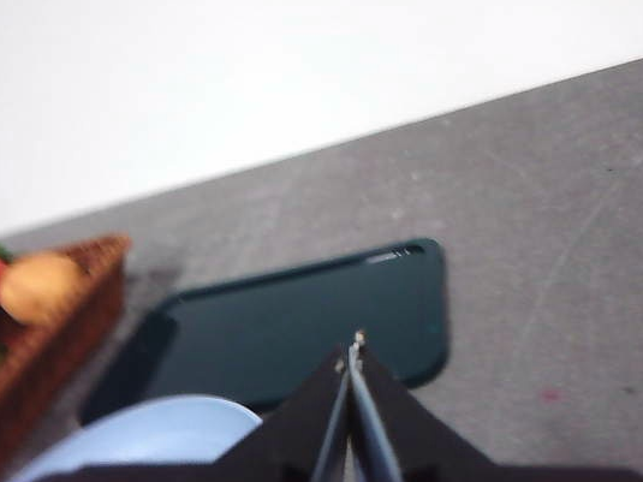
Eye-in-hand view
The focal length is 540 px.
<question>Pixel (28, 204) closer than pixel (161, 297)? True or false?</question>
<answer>False</answer>
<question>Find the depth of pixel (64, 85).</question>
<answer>79.6 cm or so.</answer>
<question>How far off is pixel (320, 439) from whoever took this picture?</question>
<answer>8.6 cm.</answer>
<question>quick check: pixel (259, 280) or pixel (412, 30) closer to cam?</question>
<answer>Going with pixel (259, 280).</answer>
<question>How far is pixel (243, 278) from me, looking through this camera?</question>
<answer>I'd estimate 49.8 cm.</answer>
